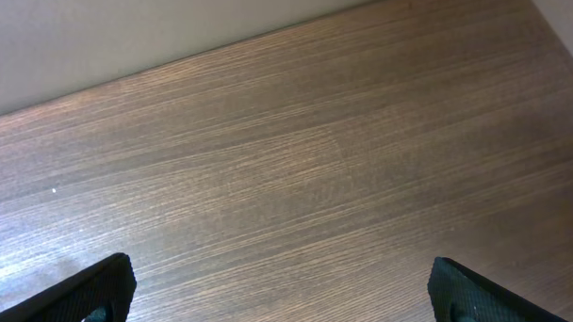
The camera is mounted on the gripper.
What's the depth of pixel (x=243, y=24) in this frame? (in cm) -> 35.1 centimeters
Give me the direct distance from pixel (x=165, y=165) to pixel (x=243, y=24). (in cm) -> 18.4 centimeters
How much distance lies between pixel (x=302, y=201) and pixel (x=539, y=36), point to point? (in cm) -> 37.0 centimeters
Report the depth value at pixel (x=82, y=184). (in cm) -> 31.4 centimeters
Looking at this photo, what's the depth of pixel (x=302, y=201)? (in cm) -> 31.7 centimeters
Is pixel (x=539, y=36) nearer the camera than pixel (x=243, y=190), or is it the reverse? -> pixel (x=243, y=190)
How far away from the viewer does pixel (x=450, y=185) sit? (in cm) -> 32.7 centimeters
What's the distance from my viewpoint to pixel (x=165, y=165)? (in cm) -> 32.3 centimeters
